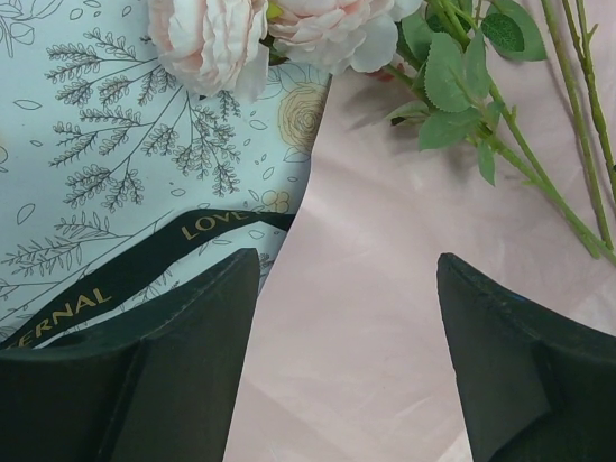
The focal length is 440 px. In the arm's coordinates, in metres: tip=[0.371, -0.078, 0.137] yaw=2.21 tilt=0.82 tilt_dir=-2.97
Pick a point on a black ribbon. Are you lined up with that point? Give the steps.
Black ribbon: pixel (118, 280)
Going straight down, the gripper lands at: (262, 209)
Error right in the image: about -0.075 m
Error up in the image: about -0.033 m
Image right, in the arm's axes = (cos(yaw), sin(yaw)) = (cos(2.21), sin(2.21)) = (-0.597, 0.803)
Image up, in the arm's axes = (-sin(yaw), cos(yaw)) = (-0.803, -0.597)
Move = error right * image right + error up * image up = -0.075 * (-0.597, 0.803) + (-0.033) * (-0.803, -0.597) = (0.071, -0.041) m
Target = tip + move = (0.371, -0.078) + (0.071, -0.041) = (0.442, -0.119) m
Length of the move = sqrt(0.071^2 + (-0.041)^2) = 0.082 m
Lined up (within 0.02 m)? 0.082 >= 0.02, so no
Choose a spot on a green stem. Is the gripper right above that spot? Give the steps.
Green stem: pixel (572, 88)
Going straight down, the gripper lands at: (262, 209)
Error right in the image: about 0.243 m
Error up in the image: about 0.080 m
Image right, in the arm's axes = (cos(yaw), sin(yaw)) = (cos(2.21), sin(2.21)) = (-0.597, 0.803)
Image up, in the arm's axes = (-sin(yaw), cos(yaw)) = (-0.803, -0.597)
Move = error right * image right + error up * image up = 0.243 * (-0.597, 0.803) + 0.080 * (-0.803, -0.597) = (-0.209, 0.147) m
Target = tip + move = (0.371, -0.078) + (-0.209, 0.147) = (0.162, 0.069) m
Length of the move = sqrt((-0.209)^2 + 0.147^2) = 0.256 m
Lined up (within 0.02 m)? 0.256 >= 0.02, so no
